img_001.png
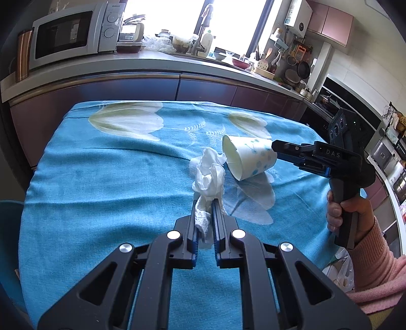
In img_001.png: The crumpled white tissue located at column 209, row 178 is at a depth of 12cm.
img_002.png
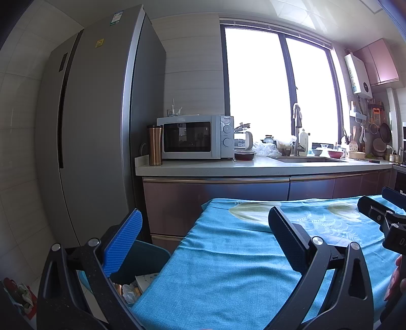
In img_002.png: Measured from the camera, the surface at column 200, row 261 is 23cm away.
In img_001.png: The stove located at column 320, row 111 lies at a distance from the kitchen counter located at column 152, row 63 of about 151cm.
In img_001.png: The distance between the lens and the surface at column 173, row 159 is 23cm.
